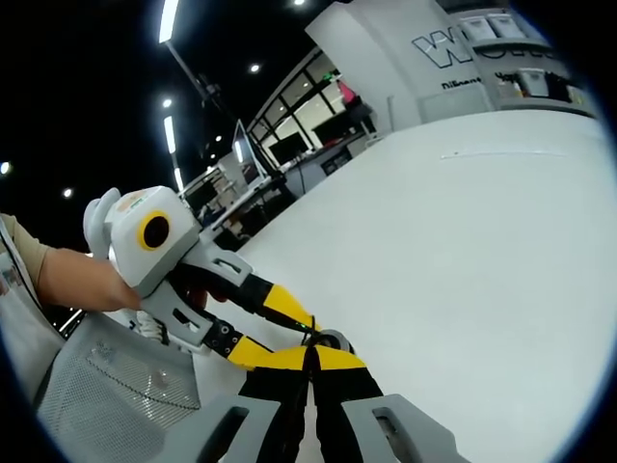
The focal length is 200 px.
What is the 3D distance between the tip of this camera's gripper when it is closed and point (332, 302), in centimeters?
7.7

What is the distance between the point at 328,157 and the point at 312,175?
240 mm

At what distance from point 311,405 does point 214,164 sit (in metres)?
4.58

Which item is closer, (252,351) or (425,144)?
(252,351)

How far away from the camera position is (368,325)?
0.15 meters

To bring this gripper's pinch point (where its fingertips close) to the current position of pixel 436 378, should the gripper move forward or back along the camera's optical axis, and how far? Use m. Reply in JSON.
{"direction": "back", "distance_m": 0.037}

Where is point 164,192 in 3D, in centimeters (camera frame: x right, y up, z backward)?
(-9.6, 3.5, -10.6)

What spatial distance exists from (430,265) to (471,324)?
7.4 centimetres

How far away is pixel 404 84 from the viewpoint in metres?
1.34

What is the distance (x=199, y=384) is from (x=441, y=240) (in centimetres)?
32.7

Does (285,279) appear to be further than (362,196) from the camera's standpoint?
No

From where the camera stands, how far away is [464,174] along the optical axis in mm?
248

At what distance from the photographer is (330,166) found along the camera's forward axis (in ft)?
6.17

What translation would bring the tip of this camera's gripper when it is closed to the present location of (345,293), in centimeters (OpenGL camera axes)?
(3.1, 1.2, -7.6)

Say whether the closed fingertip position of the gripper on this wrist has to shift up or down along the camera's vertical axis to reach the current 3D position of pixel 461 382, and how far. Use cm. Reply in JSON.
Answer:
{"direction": "down", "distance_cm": 2.1}

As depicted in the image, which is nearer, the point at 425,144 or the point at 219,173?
the point at 425,144

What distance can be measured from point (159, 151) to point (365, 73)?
3.13 meters

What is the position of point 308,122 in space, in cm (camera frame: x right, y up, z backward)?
(-3.3, 211.8, -306.7)

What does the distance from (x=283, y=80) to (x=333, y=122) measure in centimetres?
143.3

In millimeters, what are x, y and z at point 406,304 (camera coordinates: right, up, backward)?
(79, -49, -150)

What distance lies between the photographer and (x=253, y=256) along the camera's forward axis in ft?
1.45

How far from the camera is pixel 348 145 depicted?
1.89m

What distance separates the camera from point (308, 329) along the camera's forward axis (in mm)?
139

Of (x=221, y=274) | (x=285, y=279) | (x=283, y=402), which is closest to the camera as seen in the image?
(x=283, y=402)

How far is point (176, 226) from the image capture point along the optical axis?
0.11 m

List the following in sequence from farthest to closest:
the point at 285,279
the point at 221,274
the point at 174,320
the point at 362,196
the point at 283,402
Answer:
the point at 362,196
the point at 285,279
the point at 221,274
the point at 174,320
the point at 283,402

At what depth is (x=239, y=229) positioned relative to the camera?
3023mm
